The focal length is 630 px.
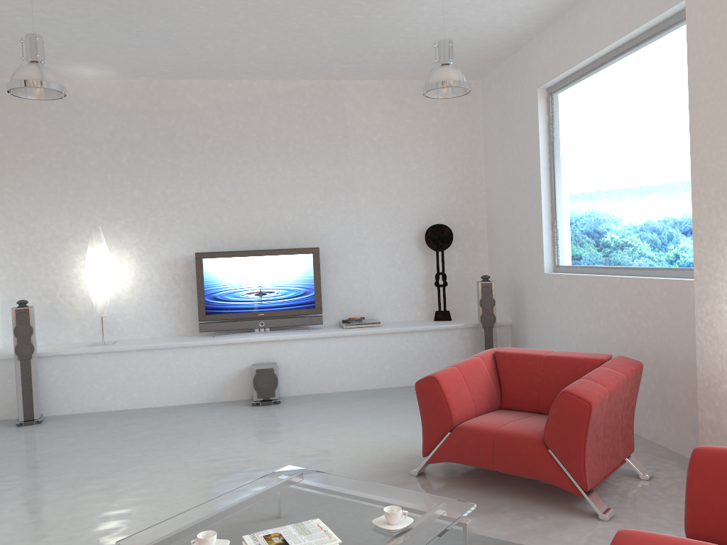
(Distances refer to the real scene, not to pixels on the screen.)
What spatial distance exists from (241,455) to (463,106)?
489cm

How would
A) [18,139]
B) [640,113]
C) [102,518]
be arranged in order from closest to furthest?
[102,518] < [640,113] < [18,139]

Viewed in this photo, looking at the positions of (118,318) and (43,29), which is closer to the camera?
(43,29)

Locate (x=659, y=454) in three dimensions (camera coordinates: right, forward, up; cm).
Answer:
(203, 432, -125)

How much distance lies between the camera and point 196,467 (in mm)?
4503

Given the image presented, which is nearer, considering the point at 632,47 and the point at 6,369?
the point at 632,47

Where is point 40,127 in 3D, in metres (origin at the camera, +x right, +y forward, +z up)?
(-3.48, 6.77, 1.56)

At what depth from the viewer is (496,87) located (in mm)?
7137

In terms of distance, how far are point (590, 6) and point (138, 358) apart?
5299 millimetres

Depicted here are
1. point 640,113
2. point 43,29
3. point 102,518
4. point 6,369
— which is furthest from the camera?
point 6,369

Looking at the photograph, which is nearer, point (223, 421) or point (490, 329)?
point (223, 421)

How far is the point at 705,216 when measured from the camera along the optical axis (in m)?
3.67

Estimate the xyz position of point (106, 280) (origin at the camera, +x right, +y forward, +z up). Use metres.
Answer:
(-2.69, 6.59, -0.09)

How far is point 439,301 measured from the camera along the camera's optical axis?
7.35 m

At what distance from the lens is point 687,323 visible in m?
4.16

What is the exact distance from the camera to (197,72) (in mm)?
6744

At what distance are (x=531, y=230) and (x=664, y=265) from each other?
1.95 metres

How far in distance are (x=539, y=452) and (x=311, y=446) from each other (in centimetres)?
196

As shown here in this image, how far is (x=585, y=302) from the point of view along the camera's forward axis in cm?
545

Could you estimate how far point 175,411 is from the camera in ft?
20.5

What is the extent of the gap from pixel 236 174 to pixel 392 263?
6.80 ft

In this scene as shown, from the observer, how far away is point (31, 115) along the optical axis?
22.2ft

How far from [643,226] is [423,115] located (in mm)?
3407
